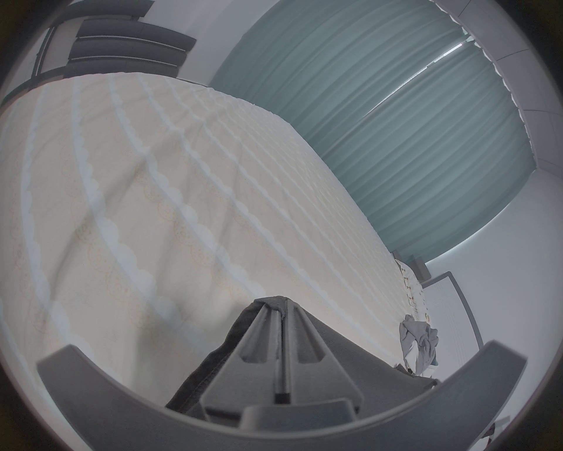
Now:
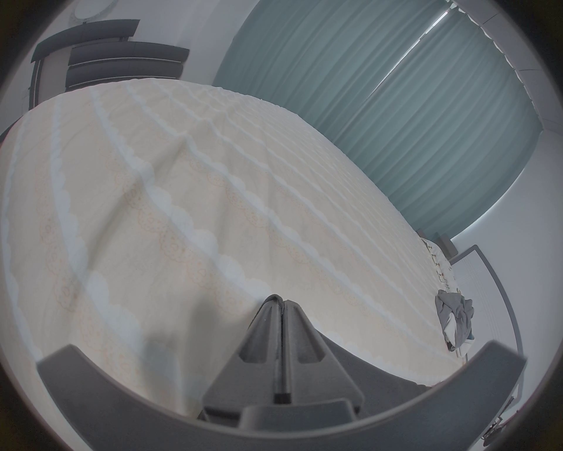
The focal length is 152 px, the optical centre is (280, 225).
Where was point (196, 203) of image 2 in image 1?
[142, 240]
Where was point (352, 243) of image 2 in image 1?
[310, 278]
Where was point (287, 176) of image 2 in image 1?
[252, 201]
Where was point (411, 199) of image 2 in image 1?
[391, 221]
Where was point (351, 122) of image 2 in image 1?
[342, 138]
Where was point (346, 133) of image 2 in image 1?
[335, 149]
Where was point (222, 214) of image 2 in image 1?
[166, 252]
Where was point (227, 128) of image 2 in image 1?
[200, 140]
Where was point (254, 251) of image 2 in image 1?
[193, 293]
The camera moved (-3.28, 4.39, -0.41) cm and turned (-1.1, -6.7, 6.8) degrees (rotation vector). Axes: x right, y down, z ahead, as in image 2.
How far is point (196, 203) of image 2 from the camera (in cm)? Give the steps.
In image 1: (142, 240)
Lens distortion: too large to triangulate
Estimated depth: about 12.4 cm
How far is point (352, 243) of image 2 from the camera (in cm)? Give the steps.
In image 1: (310, 278)
Lens distortion: small
With the camera's turn undone = (310, 278) rotated by (1.1, 6.7, -6.8) degrees = (335, 271)
Parallax in y = 271 - 243 = 28 px
Pixels from centre = 271 - 225 = 46 px
Depth = (focal length * move down - pixels from centre * move ahead) / parallax = (152 * 4.39 - 46 * (-0.41)) / 28 = (667.28 - (-18.86)) / 28 = 686.14 / 28 = 24.5 cm
